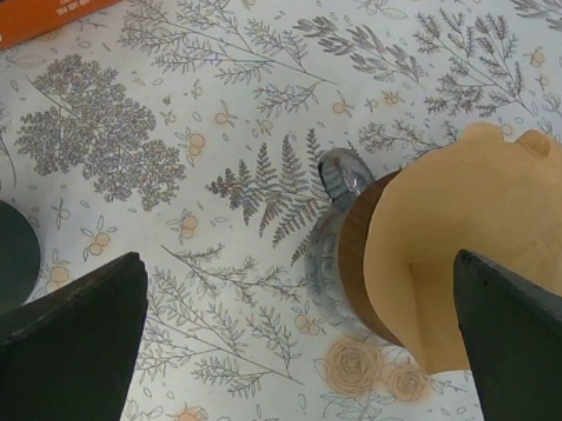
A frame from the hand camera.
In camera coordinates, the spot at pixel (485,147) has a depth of 0.218 meters.
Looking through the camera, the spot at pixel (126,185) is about 0.388 meters away.
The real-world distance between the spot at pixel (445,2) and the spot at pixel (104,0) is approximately 0.264 meters.
